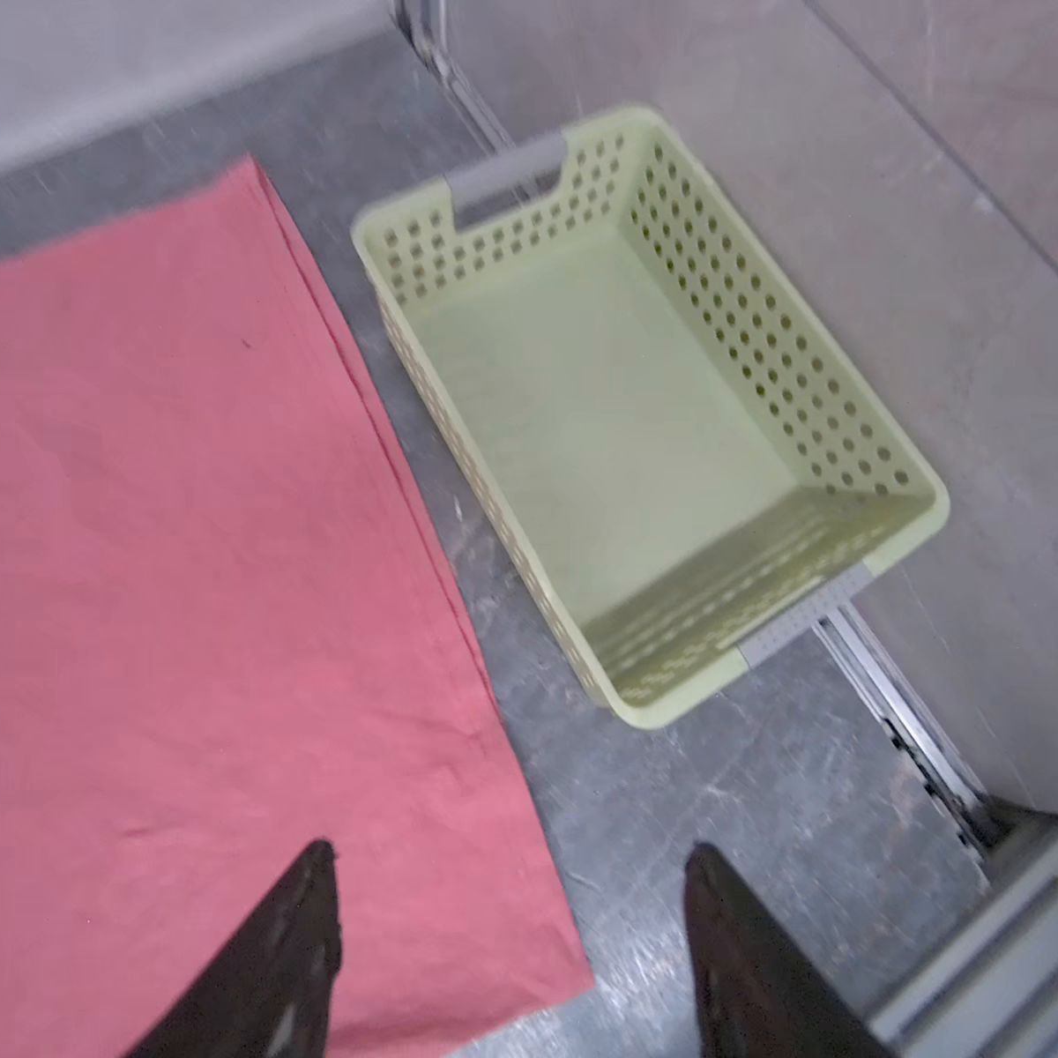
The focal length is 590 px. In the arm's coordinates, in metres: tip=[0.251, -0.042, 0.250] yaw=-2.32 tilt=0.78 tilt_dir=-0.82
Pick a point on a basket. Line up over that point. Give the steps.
Basket: pixel (786, 348)
Going straight down, the gripper lands at: (475, 773)
Error right in the picture: about 0.180 m
Error up in the picture: about 0.223 m
Picture right, in the arm's axes = (cos(yaw), sin(yaw)) = (cos(-2.32), sin(-2.32)) = (-0.681, -0.732)
Picture up, in the arm's axes = (-sin(yaw), cos(yaw)) = (0.732, -0.681)
Move = error right * picture right + error up * picture up = 0.180 * (-0.681, -0.732) + 0.223 * (0.732, -0.681) = (0.041, -0.284) m
New position = tip + move = (0.251, -0.042) + (0.041, -0.284) = (0.292, -0.326) m
Distance to move = sqrt(0.041^2 + (-0.284)^2) = 0.287 m
Lined up before the move (within 0.02 m)? 0.287 >= 0.02, so no
